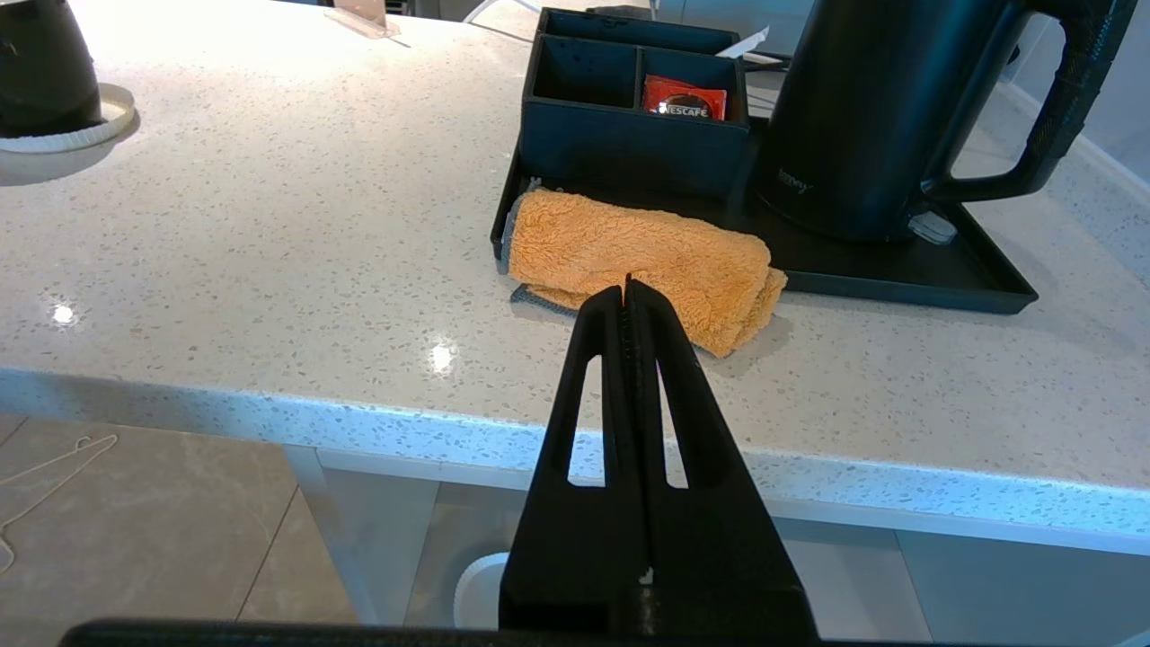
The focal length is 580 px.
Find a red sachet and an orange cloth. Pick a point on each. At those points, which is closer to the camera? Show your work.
Red sachet: at (672, 97), depth ~ 44.8 cm
Orange cloth: at (585, 241), depth ~ 31.9 cm
Comparison: 31.9 < 44.8
Answer: orange cloth
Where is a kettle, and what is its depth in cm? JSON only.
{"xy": [900, 59], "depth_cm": 33.9}
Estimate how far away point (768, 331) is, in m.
0.347
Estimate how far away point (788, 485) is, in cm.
29.8
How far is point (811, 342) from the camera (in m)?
0.344
